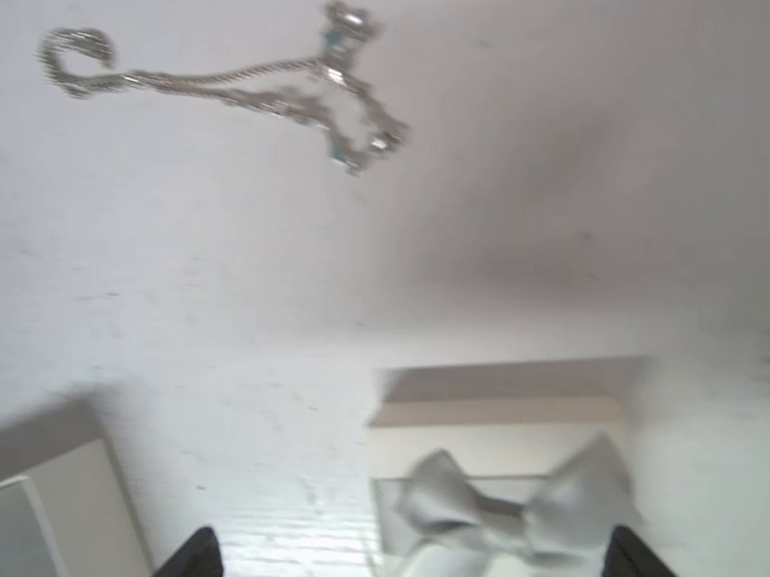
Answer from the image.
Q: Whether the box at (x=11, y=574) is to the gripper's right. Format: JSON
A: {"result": false}
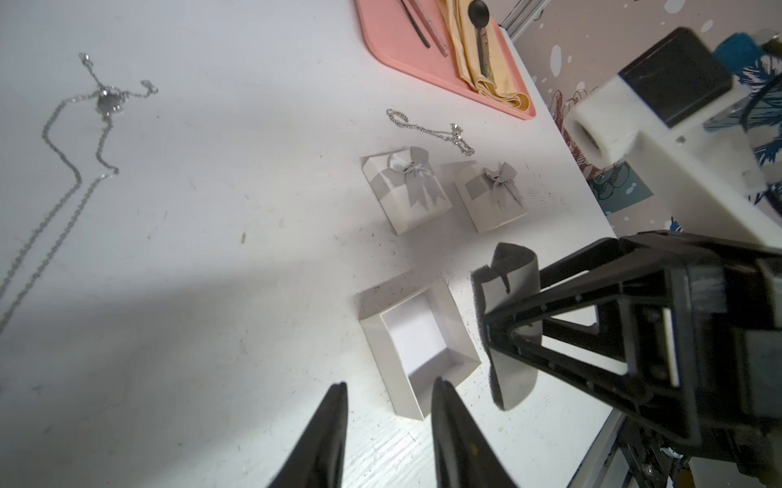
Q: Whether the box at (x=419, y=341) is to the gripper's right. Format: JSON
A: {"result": true}
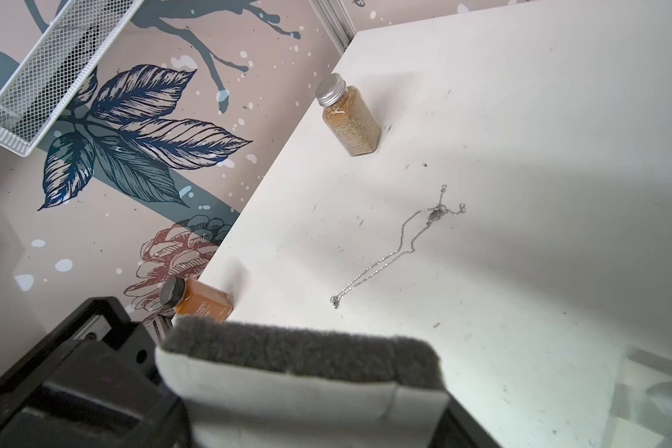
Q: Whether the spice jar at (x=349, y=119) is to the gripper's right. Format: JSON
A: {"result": true}
